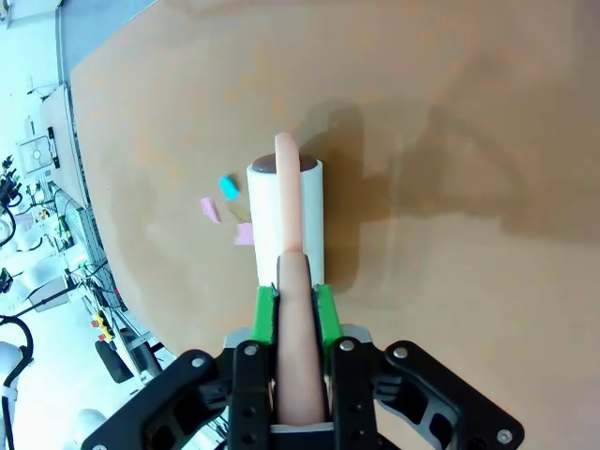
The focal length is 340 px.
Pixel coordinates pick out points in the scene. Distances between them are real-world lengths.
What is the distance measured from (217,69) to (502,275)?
9.99 inches

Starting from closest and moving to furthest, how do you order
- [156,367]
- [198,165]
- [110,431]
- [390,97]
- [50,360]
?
[110,431]
[390,97]
[198,165]
[156,367]
[50,360]

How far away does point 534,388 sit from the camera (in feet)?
0.53

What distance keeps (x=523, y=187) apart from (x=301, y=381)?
0.439 ft

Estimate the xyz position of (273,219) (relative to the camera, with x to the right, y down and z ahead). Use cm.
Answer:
(-1.5, -0.7, 18.6)

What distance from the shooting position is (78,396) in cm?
280.3

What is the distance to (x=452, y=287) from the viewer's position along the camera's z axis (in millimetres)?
184

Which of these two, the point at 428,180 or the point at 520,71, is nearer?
the point at 520,71

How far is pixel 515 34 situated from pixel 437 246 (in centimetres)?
12.3

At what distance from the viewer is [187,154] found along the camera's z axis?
32.2 cm

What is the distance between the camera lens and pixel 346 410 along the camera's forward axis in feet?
0.26

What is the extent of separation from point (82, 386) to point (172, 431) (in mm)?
4056

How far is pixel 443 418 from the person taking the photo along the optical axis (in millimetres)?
84

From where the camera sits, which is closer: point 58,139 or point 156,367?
point 58,139

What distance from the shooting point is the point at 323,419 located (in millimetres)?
95

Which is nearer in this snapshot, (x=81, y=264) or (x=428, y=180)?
(x=428, y=180)

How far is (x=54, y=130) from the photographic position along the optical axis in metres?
1.45

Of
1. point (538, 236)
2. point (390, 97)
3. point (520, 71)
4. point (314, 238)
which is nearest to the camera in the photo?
point (520, 71)

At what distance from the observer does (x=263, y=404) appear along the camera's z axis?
8.5 cm

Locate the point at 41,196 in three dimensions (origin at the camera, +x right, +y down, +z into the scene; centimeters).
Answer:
(-261.5, -36.3, 269.7)

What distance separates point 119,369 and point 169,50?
9.059ft

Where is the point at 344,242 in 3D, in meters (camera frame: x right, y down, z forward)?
(0.030, 0.007, 0.227)

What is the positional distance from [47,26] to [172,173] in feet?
14.99
